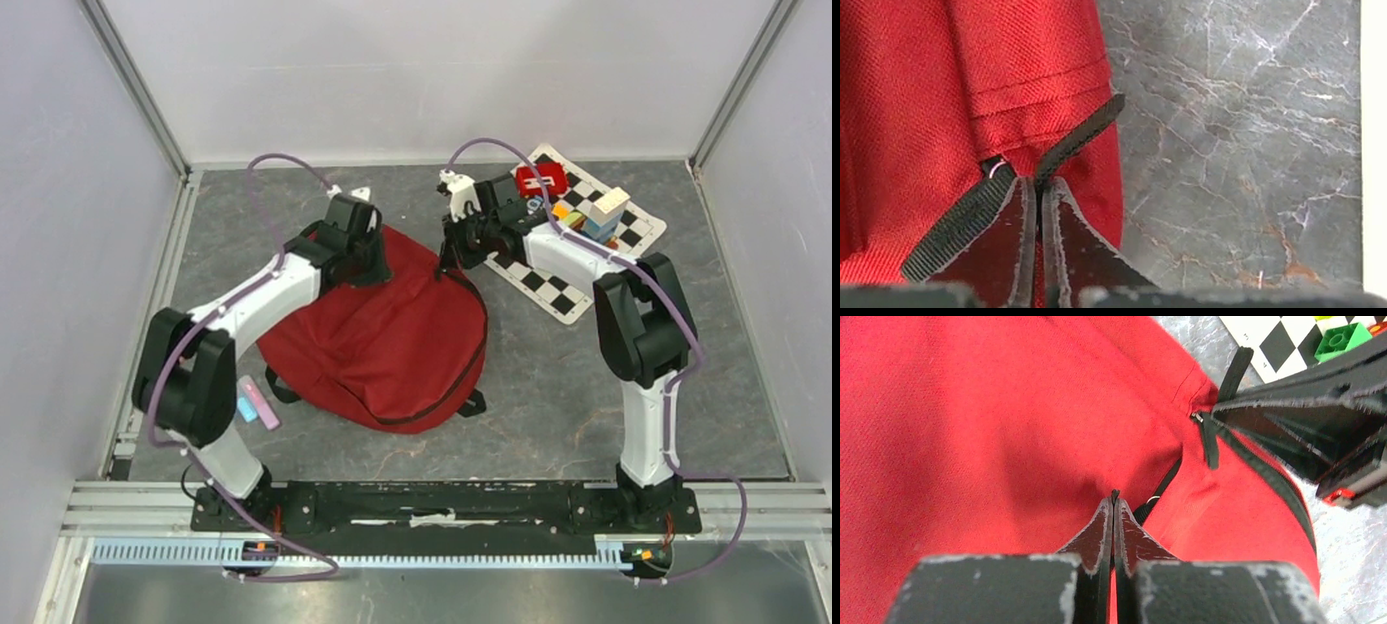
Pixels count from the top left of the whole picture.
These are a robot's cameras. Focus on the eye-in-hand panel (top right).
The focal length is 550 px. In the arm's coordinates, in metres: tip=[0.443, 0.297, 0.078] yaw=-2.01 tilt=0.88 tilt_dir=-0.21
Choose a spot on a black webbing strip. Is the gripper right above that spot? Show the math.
Black webbing strip: pixel (1083, 132)
Spot straight below the gripper: (1089, 162)
Gap right in the picture: about 0.013 m
Gap up in the picture: about 0.016 m
Picture right, in the arm's axes = (cos(yaw), sin(yaw)) = (cos(-2.01), sin(-2.01)) = (-0.425, -0.905)
Picture up, in the arm's axes = (-sin(yaw), cos(yaw)) = (0.905, -0.425)
Move = gap right * picture right + gap up * picture up = 0.013 * (-0.425, -0.905) + 0.016 * (0.905, -0.425) = (0.009, -0.019) m
New position = tip + move = (0.443, 0.297) + (0.009, -0.019) = (0.452, 0.278) m
Distance to move = sqrt(0.009^2 + (-0.019)^2) = 0.021 m
Lined up (within 0.02 m)? 0.021 >= 0.02, so no
